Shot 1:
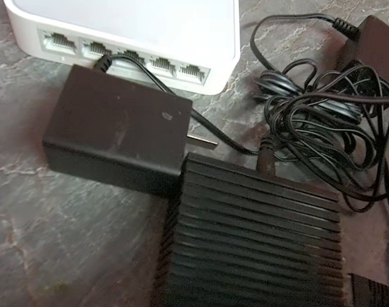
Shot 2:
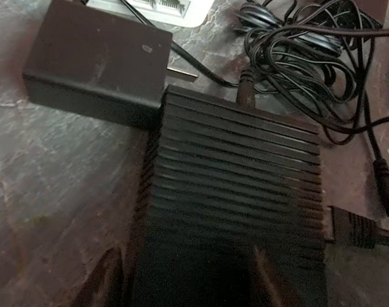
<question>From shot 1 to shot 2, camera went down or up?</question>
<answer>Down</answer>
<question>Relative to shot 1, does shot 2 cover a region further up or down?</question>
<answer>Down</answer>
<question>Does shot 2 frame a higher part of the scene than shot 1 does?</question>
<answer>No</answer>
